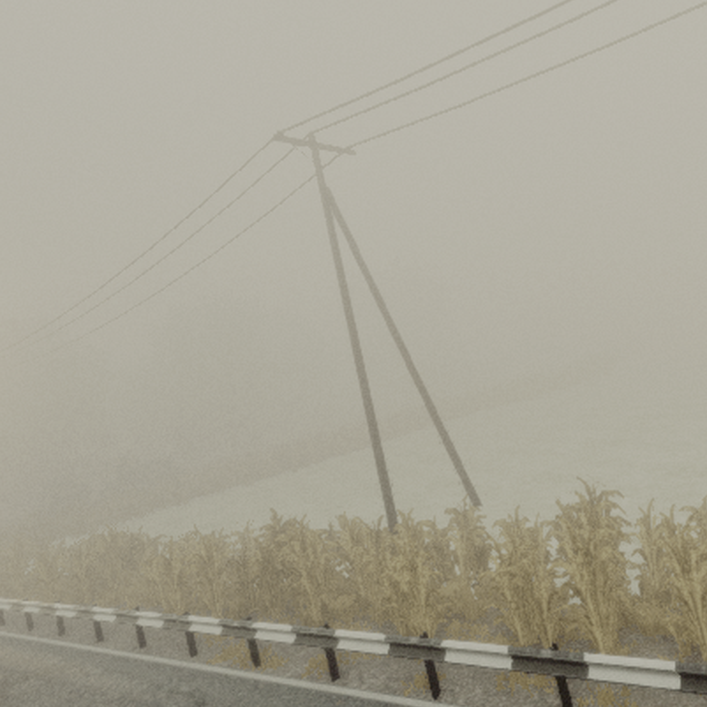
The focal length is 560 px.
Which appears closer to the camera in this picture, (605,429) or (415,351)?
(605,429)

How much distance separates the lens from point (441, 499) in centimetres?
2291

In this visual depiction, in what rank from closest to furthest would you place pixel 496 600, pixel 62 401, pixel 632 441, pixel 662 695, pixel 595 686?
pixel 662 695 < pixel 595 686 < pixel 496 600 < pixel 632 441 < pixel 62 401

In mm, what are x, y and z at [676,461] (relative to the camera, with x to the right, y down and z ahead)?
(11600, 3857, 19265)

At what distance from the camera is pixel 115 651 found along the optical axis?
526 inches

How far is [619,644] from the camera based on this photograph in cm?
806

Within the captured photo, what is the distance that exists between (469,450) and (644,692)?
25.6m

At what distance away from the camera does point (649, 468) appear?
19.3 meters

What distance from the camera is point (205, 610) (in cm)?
1481

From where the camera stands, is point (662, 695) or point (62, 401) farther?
point (62, 401)

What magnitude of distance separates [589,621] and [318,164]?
45.1 feet

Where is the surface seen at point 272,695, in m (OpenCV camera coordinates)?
(-1.21, 5.35, 9.32)

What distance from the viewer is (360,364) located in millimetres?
16445

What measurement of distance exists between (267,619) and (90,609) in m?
4.35

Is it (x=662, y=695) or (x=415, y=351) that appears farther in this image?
(x=415, y=351)

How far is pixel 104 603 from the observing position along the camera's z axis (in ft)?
57.5

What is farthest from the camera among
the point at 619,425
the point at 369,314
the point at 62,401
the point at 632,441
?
the point at 369,314

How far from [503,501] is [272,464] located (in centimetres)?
2331
